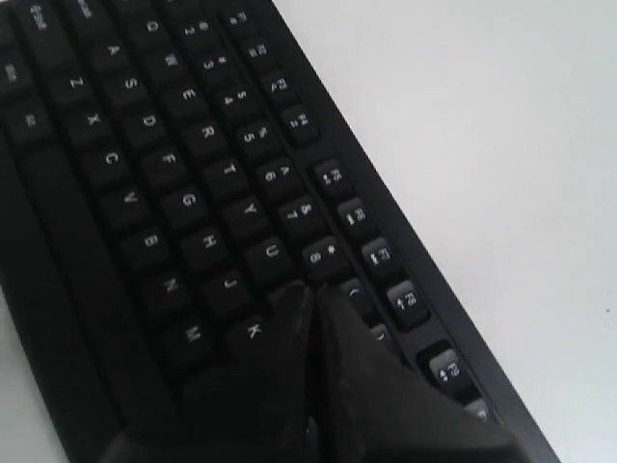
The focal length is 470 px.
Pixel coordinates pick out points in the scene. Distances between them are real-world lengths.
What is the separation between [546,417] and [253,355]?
166mm

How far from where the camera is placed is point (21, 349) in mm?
176

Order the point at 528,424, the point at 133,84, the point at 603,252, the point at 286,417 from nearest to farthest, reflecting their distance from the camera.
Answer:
the point at 286,417, the point at 528,424, the point at 133,84, the point at 603,252

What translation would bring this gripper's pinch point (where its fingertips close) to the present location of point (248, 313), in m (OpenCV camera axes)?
(-0.023, 0.002, 0.050)

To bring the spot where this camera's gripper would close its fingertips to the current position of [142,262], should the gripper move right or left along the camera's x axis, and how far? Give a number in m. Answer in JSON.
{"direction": "left", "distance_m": 0.061}

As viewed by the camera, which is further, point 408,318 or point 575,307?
point 575,307

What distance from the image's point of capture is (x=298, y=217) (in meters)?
0.183

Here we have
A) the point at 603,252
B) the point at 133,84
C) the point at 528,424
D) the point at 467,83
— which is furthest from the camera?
the point at 467,83

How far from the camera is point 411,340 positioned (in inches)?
6.83

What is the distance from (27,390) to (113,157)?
8.9cm

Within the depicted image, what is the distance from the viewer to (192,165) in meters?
0.188

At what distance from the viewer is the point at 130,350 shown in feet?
0.528

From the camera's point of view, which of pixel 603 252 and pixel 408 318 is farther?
pixel 603 252

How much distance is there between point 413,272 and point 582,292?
87 mm

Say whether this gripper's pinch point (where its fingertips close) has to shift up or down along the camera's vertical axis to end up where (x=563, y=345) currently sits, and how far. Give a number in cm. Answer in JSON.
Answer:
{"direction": "down", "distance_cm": 2.3}

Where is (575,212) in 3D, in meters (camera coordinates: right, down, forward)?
(0.125, 0.000, 0.224)

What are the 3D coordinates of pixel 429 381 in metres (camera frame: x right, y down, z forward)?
(0.043, 0.059, 0.168)

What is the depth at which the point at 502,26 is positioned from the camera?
256 mm

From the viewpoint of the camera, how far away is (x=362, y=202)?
0.188 meters

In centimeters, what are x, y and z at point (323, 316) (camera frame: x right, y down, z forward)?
(0.3, 2.1, 9.8)

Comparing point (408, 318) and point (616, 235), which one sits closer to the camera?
point (408, 318)

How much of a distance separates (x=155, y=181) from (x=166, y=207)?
0.038ft

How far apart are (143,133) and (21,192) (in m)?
0.049

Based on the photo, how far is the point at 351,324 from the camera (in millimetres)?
94

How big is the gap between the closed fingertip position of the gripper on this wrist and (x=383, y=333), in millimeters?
57

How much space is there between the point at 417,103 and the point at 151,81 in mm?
125

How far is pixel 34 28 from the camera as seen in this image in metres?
0.199
